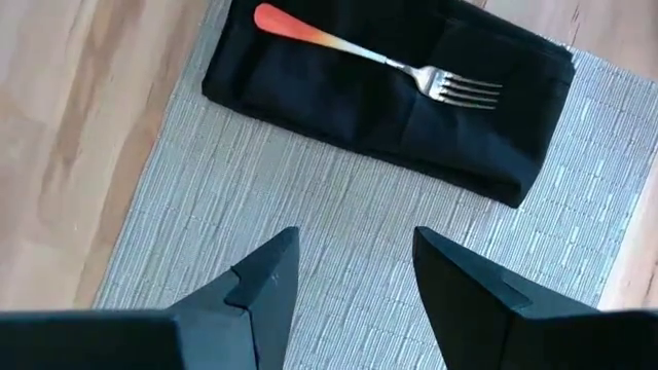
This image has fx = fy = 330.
- How far would the fingers have to move in a straight line to touch the fork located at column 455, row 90?
- 0.171 m
- Along the approach direction, how far must the gripper still advance to reach the placemat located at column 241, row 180?
- 0.130 m
- In which lateral direction, left or right, does the placemat sit relative to the gripper?
- Left
